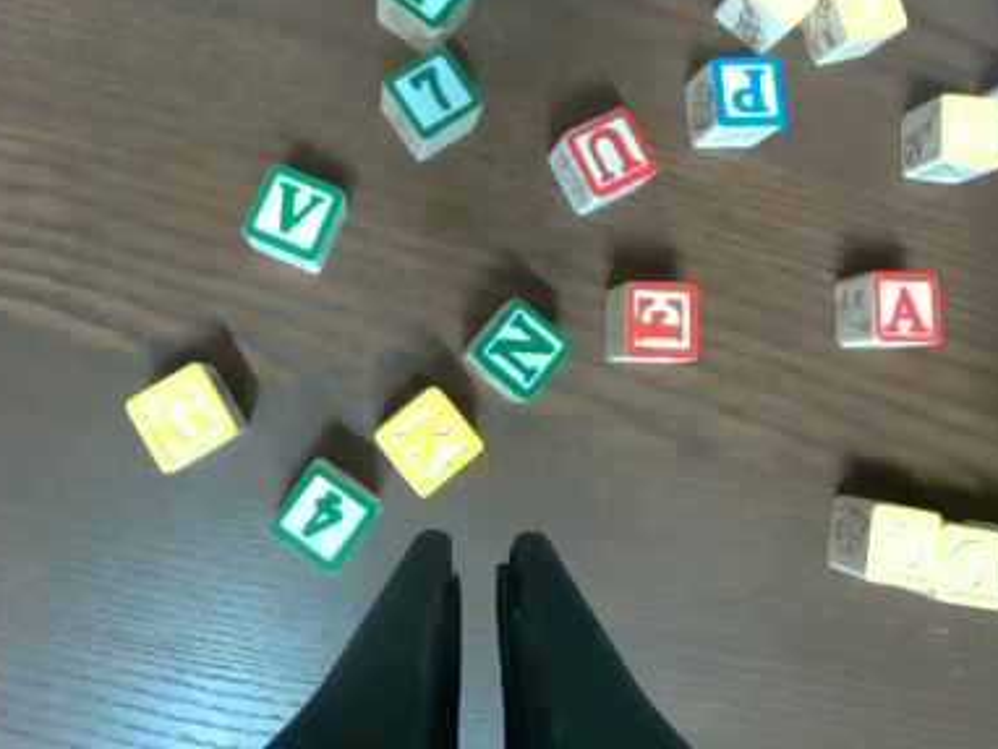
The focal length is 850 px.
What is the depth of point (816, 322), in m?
0.372
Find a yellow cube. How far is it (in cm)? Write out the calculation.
Position in the image: (427, 437)
Edges: (401, 407), (455, 474)
Size in pixels = sqrt((455 - 401)**2 + (474 - 407)**2) = 86 px
True size ~ 3.2 cm
Distance = focal length * true size / size in pixels = 850 * 3.2 / 86 = 31.6 cm
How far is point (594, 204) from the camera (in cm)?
35.1
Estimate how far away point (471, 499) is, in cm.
34.4
